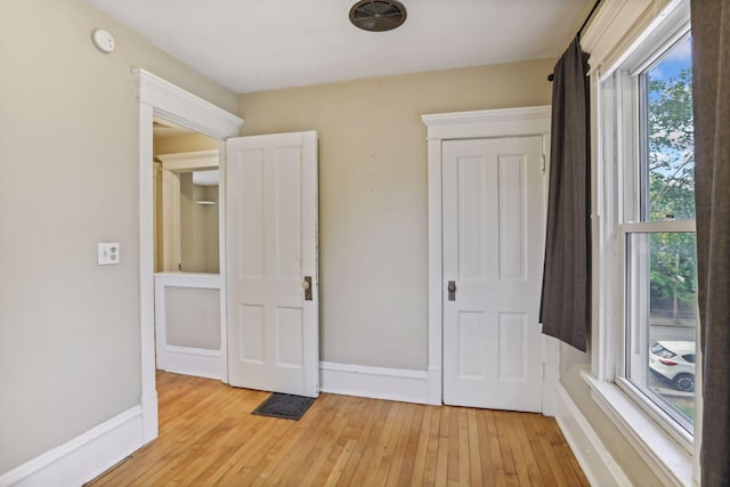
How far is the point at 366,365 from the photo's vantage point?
8.93 feet

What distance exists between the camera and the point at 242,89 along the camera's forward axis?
2.91 metres

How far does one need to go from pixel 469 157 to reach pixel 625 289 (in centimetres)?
128

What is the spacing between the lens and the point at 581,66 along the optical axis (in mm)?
1811

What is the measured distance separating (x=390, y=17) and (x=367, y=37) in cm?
24

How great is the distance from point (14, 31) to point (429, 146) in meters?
2.25

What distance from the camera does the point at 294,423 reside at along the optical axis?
2338mm

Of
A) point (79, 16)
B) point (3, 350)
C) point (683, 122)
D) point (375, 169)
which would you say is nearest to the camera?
point (683, 122)

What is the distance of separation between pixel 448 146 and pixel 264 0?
1.44 m

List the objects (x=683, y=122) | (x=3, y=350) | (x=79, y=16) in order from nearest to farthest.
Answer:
(x=683, y=122) → (x=3, y=350) → (x=79, y=16)

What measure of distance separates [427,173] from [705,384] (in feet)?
6.51

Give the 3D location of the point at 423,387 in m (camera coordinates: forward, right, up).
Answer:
(2.61, 0.44, -1.08)

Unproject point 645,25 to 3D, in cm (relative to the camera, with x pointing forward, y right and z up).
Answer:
(130, 105, 81)

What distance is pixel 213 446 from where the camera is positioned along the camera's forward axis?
2.08 meters

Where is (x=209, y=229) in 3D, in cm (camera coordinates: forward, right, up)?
(386, -172, 15)

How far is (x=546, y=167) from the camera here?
2.37m

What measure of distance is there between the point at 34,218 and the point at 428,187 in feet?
7.26

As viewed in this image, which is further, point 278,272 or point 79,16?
point 278,272

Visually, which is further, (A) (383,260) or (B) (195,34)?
(A) (383,260)

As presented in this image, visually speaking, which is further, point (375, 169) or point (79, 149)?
point (375, 169)

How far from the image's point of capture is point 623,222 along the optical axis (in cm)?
165

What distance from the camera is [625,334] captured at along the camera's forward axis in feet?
5.43

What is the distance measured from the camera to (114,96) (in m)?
1.94
